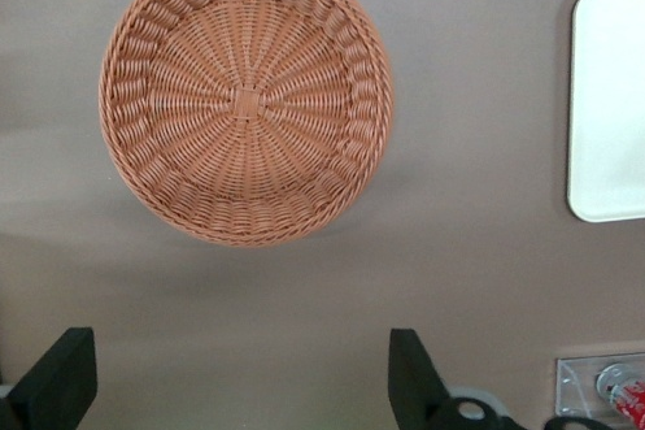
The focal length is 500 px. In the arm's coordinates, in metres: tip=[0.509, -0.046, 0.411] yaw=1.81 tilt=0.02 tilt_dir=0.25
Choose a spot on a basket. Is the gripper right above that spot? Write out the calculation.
Basket: pixel (247, 85)
Spot straight below the gripper: (270, 157)
Offset right in the image: about -0.023 m
Offset up in the image: about 0.079 m
Image right, in the arm's axes = (cos(yaw), sin(yaw)) = (cos(1.81), sin(1.81)) = (-0.237, 0.972)
Image up, in the arm's axes = (-sin(yaw), cos(yaw)) = (-0.972, -0.237)
Move = offset right * image right + offset up * image up = -0.023 * (-0.237, 0.972) + 0.079 * (-0.972, -0.237) = (-0.071, -0.041) m
Goal = tip + move = (0.509, -0.046) + (-0.071, -0.041) = (0.438, -0.087) m
Length of the move = sqrt((-0.071)^2 + (-0.041)^2) = 0.082 m
Lined up (within 0.02 m)? 0.082 >= 0.02, so no
